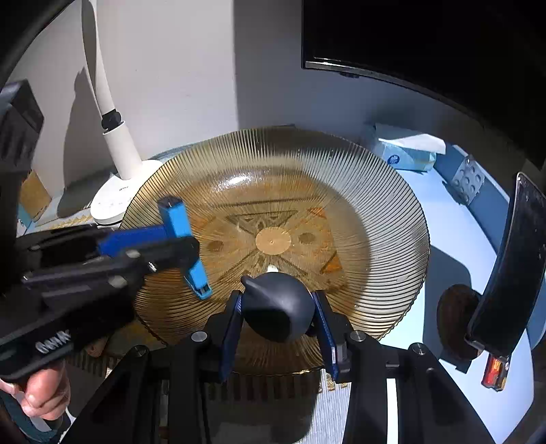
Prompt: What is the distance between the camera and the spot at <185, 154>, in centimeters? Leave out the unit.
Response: 21.8

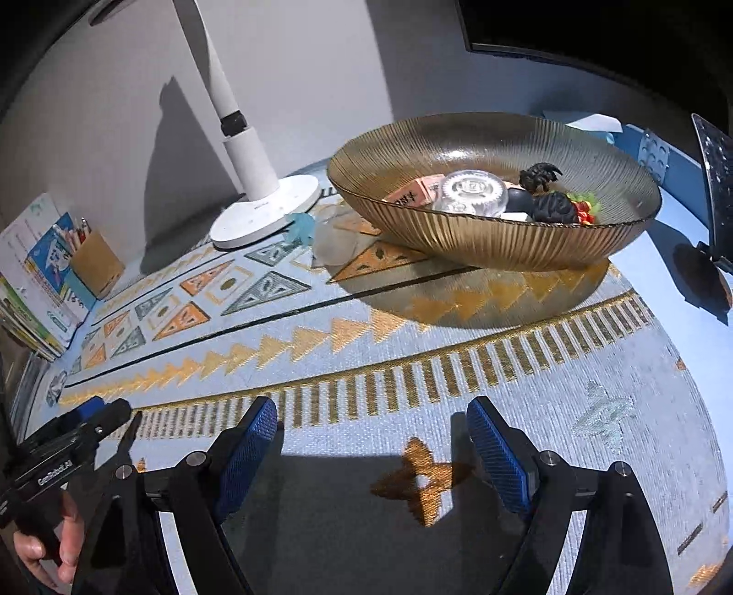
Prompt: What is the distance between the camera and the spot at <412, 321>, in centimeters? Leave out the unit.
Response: 16.9

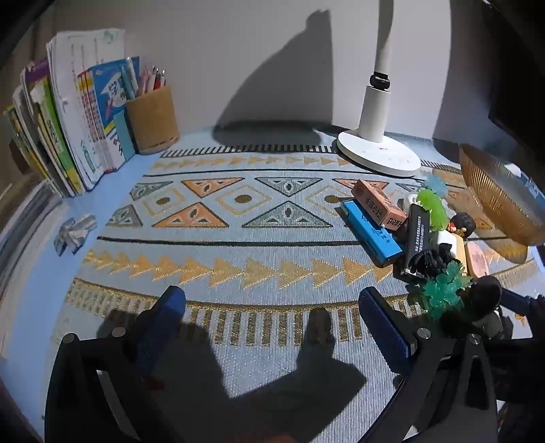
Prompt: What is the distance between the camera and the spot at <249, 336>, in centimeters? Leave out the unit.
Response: 12.4

